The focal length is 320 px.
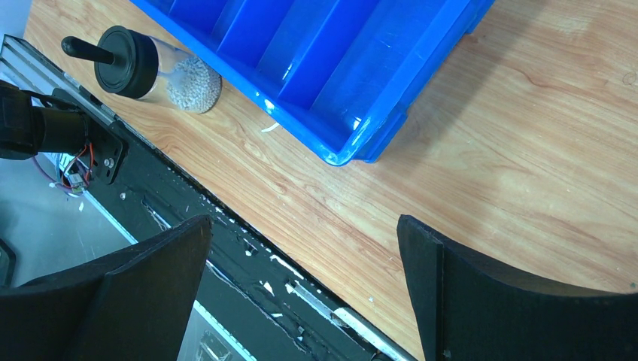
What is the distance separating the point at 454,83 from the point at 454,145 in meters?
0.052

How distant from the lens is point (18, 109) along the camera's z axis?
1.271 ft

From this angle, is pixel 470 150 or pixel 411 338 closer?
pixel 470 150

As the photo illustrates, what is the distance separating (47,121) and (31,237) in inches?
10.87

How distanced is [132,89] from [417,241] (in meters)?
0.294

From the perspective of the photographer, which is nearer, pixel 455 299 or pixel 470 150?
pixel 455 299

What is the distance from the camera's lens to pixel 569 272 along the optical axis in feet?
0.783

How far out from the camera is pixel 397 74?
209 millimetres

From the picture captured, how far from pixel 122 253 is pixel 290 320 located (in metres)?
0.280

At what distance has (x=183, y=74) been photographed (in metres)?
0.334

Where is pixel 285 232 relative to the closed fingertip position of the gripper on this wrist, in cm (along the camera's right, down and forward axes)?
(-2.7, 3.8, 19.6)

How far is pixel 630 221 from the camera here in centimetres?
22.3

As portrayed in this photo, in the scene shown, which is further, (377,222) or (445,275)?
(377,222)

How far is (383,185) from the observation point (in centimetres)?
29.8

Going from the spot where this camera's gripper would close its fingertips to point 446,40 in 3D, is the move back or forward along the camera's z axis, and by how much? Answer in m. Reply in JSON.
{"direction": "forward", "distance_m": 0.057}

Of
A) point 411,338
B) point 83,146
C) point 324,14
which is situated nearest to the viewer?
point 411,338

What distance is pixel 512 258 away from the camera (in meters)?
0.254

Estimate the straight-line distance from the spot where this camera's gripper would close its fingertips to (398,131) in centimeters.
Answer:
17.2

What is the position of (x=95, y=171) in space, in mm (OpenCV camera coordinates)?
(-329, -10, 479)

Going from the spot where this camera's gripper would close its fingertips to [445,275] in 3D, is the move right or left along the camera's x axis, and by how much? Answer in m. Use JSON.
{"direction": "right", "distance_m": 0.044}

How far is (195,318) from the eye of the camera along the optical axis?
401 mm

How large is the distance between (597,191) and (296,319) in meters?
0.287

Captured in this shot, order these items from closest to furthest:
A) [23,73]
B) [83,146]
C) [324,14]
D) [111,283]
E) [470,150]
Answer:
[111,283]
[470,150]
[324,14]
[83,146]
[23,73]

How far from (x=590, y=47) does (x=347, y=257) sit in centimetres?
25.5

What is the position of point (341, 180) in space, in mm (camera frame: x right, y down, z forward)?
(25, 2, 316)

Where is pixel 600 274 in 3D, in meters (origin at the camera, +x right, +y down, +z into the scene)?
(0.205, 0.069, 0.231)

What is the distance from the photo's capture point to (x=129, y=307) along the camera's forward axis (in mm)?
85
